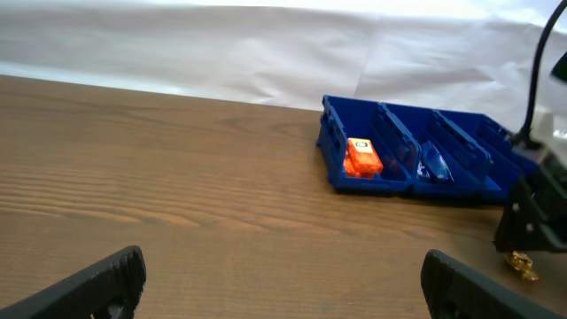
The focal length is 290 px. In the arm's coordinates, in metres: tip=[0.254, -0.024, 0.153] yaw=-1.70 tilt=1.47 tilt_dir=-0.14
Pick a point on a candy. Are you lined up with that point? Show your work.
Candy: pixel (520, 264)
Going straight down, the gripper lands: below the picture
Offset right in the picture: about 0.301 m
Offset up in the picture: about 0.159 m
Picture right, in the arm's axes = (cos(yaw), sin(yaw)) = (cos(-1.70), sin(-1.70)) = (-0.129, -0.992)
Picture up, in the arm's axes = (-sin(yaw), cos(yaw)) = (0.992, -0.129)
Move = offset right * picture right + offset up * picture up = 0.301 * (-0.129, -0.992) + 0.159 * (0.992, -0.129) = (0.119, -0.319) m
New position = tip + move = (0.254, -0.024) + (0.119, -0.319) = (0.373, -0.343) m
Distance to move = sqrt(0.119^2 + (-0.319)^2) = 0.340 m
Lined up (within 0.02 m)? 0.340 >= 0.02, so no
